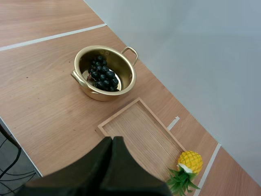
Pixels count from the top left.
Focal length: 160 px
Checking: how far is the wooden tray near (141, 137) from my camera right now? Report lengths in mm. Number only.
422
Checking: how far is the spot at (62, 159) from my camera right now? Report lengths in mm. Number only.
329
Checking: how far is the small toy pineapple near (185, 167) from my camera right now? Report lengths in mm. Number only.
366
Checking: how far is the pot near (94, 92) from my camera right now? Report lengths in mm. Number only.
378
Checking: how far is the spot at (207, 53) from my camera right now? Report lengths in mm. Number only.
430
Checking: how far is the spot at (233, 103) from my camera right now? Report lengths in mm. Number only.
443
